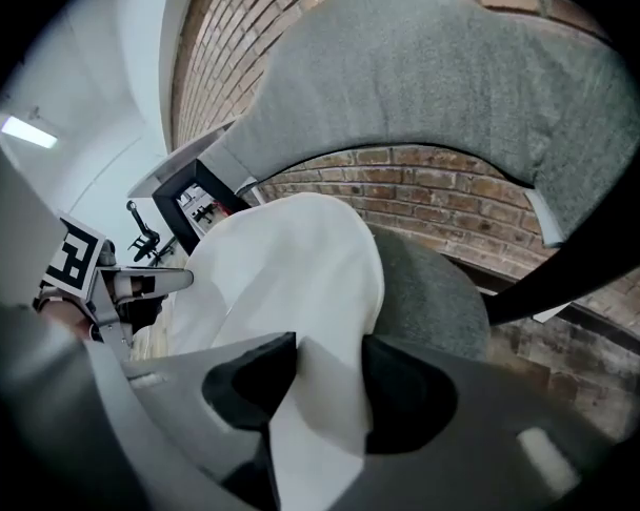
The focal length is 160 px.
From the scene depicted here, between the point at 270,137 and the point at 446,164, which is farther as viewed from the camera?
the point at 446,164

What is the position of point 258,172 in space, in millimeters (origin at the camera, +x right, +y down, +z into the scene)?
(-124, -166, 288)

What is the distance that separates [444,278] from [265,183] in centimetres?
104.3

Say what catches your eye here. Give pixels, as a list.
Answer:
- grey seat (438, 295)
- cushion (291, 265)

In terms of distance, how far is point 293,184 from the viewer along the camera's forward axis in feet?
2.51

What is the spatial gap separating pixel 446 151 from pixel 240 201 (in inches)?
18.86

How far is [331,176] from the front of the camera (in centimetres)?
57.1

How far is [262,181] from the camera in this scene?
305 mm

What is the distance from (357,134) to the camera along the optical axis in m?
0.21

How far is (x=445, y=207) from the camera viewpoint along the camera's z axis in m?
0.37

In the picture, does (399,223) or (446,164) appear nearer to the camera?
(446,164)

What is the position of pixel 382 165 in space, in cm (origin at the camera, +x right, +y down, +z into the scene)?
(18.2, -26.4, 41.0)

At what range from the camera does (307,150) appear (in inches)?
10.44

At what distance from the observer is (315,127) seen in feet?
0.75

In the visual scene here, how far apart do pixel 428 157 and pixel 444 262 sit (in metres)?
0.32

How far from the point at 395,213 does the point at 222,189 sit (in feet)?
1.69

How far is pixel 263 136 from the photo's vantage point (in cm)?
24.6

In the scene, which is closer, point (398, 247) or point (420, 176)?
point (398, 247)
